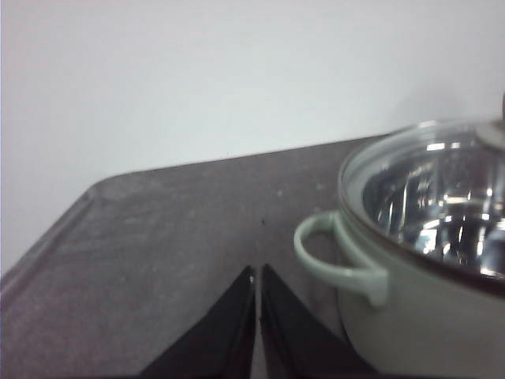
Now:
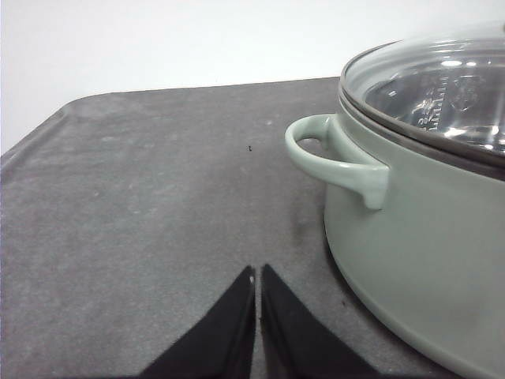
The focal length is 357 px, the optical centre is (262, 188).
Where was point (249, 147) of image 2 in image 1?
[262, 220]
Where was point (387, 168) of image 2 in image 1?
[386, 272]
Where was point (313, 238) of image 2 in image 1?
[329, 315]
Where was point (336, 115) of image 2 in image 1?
[338, 213]
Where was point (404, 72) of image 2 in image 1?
[395, 159]
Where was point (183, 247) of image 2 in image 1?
hidden
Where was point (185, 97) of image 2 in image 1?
[200, 172]
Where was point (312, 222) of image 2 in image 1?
[328, 298]
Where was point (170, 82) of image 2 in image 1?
[185, 158]
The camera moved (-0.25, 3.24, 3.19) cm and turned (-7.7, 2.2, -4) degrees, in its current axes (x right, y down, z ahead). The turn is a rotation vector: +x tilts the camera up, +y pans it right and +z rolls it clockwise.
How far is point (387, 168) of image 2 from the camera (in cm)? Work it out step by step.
In image 1: (386, 272)
Lens distortion: small
Without the rotation = (386, 272) rotated by (7.7, -2.2, 4) degrees = (364, 230)
Shift in y = 230 - 168 = 62 px
Pixels from centre = 230 - 188 = 42 px
Depth = (focal length × move down - pixels from centre × move ahead) / shift = (357 × 3.24 - 42 × 3.19) / 62 = (1156.68 - 133.98) / 62 = 1022.7 / 62 = 16.5 cm
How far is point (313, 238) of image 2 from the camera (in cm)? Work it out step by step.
In image 1: (329, 315)
Lens distortion: small
Without the rotation = (329, 315) rotated by (7.7, -2.2, 4) degrees = (306, 266)
Shift in y = 266 - 238 = 28 px
Pixels from centre = 266 - 188 = 78 px
Depth = (focal length × move down - pixels from centre × move ahead) / shift = (357 × 3.24 - 78 × 3.19) / 28 = (1156.68 - 248.82) / 28 = 907.86 / 28 = 32.4 cm
